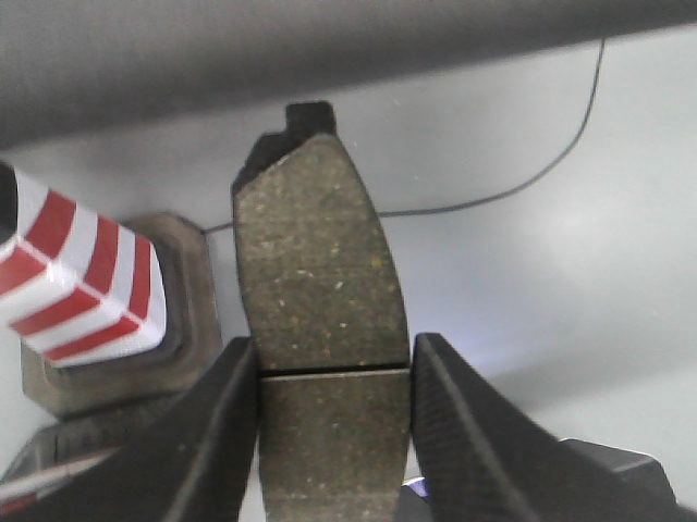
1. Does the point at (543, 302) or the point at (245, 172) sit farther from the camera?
the point at (543, 302)
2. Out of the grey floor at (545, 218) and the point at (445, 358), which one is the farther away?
the grey floor at (545, 218)
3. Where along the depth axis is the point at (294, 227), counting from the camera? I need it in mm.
around 110 mm
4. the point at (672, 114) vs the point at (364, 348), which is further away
the point at (672, 114)
